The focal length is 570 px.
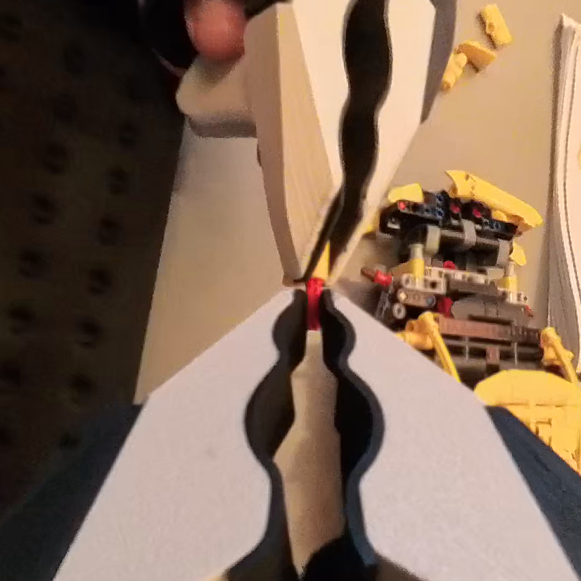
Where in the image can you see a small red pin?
[313, 307]

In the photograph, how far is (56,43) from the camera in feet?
0.780

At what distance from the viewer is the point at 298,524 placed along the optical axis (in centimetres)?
26.1

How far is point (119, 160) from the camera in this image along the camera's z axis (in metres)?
0.242

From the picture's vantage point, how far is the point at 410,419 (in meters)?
0.090

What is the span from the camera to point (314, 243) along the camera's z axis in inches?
5.92

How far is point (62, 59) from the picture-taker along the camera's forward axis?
23.8 centimetres

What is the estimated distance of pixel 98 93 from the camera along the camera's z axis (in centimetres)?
24.3
